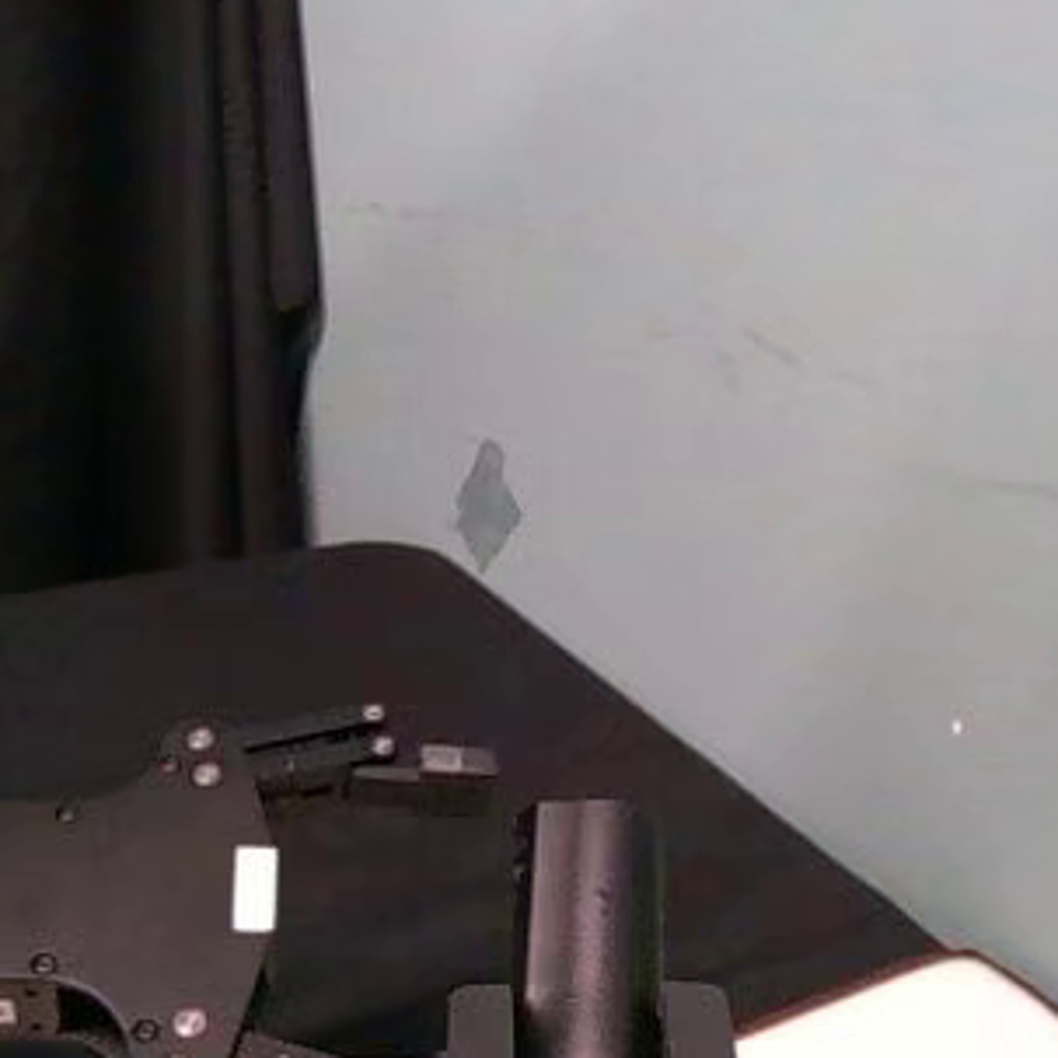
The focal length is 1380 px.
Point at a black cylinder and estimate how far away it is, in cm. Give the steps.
Location: (588, 874)
Edges: (518, 975), (661, 975)
Span in the image = 661 - 518 = 143 px
True span ≈ 1.6 cm
Distance from the camera = focal length × true span / span in the image = 1380 × 1.6 / 143 = 15.4 cm
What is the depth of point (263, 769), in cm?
30.5
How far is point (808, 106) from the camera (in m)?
0.486
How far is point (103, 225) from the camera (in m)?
0.866
